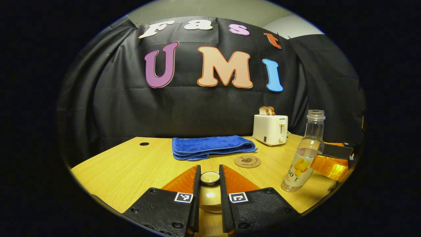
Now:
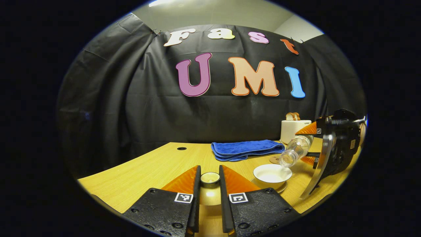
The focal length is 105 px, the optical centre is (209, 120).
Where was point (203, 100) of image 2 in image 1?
[168, 91]
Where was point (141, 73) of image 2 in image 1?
[111, 66]
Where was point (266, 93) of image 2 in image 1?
[237, 84]
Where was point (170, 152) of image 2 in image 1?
[131, 148]
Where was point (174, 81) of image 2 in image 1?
[141, 72]
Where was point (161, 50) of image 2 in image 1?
[135, 42]
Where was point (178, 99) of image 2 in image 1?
[143, 91]
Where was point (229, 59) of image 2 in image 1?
[199, 48]
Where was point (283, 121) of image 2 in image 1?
[255, 116]
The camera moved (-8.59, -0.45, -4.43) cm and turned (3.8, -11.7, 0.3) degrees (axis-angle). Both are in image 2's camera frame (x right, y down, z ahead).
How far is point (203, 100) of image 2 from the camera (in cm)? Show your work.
In image 1: (168, 91)
Lens distortion: too large to triangulate
Depth by eye ≈ 65.6 cm
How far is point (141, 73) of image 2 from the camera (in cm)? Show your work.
In image 1: (111, 66)
Lens distortion: too large to triangulate
Depth by eye ≈ 52.6 cm
